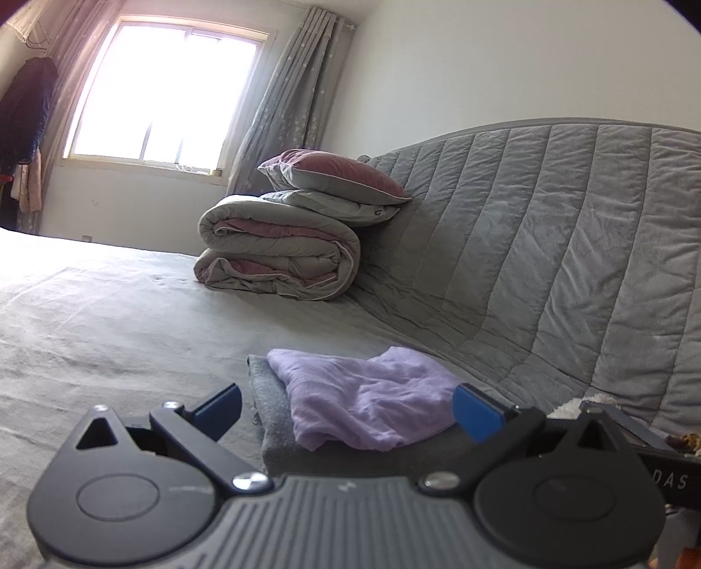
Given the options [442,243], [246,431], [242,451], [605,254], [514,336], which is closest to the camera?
[242,451]

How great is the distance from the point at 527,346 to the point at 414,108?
117.6 centimetres

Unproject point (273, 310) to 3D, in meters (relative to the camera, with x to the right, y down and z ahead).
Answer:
(-0.175, 0.006, 0.780)

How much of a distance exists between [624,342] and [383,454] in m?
0.428

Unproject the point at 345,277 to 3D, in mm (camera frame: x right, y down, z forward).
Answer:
(-4, -91, 982)

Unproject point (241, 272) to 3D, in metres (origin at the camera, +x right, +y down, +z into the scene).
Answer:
(-0.301, -0.100, 0.907)

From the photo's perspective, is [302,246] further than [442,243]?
Yes

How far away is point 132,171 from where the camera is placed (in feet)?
6.133

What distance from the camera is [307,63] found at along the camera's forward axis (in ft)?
6.642

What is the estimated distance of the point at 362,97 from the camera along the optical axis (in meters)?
1.758

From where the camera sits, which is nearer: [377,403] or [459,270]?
[377,403]

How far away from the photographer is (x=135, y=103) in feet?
5.819

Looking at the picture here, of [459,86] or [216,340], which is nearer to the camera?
[216,340]

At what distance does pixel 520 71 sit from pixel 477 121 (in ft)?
0.804

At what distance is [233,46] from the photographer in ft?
6.364

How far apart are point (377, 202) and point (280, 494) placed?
3.487ft

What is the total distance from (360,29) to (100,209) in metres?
2.488

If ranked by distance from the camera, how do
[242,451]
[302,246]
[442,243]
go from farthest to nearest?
[302,246] → [442,243] → [242,451]

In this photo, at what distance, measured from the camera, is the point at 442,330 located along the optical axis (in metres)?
0.717

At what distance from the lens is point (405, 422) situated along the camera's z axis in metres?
0.258

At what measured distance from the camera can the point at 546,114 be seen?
2.141 feet

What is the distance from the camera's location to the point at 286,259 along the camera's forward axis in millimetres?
963

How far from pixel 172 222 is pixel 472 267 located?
83.90 inches
